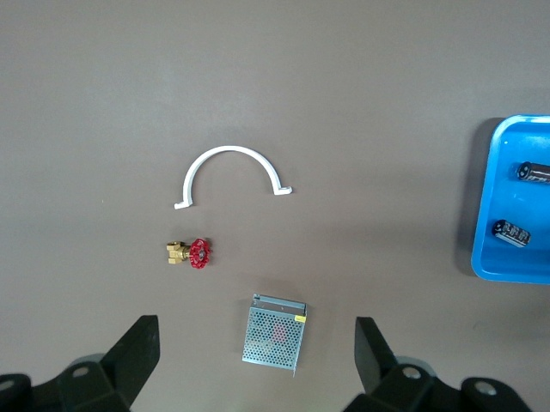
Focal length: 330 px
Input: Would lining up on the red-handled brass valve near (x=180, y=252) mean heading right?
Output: No.
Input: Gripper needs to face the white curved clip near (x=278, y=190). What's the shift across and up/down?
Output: Right: 1.0 cm, then up: 5.9 cm.
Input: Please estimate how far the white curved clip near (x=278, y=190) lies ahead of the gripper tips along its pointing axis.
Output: About 38.7 cm.
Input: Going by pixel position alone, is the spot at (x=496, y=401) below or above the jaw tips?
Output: Below.
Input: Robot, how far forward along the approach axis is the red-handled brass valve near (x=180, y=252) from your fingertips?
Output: About 41.3 cm.
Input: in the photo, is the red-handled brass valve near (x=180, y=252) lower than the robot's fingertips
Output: No.
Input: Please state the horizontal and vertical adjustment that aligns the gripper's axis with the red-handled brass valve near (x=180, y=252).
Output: Left: 15.9 cm, then down: 5.0 cm.
